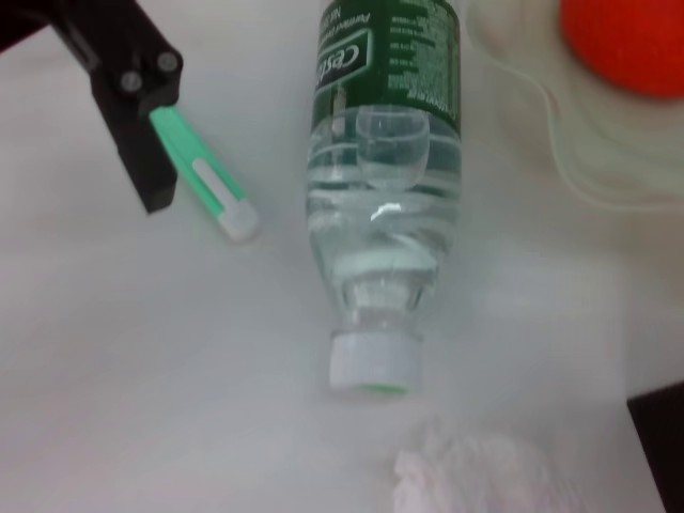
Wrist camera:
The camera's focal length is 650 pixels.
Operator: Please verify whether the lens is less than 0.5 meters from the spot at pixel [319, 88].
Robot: Yes
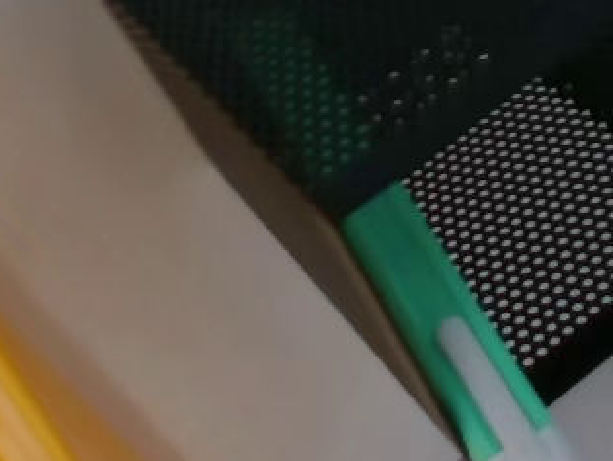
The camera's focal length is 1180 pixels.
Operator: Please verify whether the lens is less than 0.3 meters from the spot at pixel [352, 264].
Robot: Yes
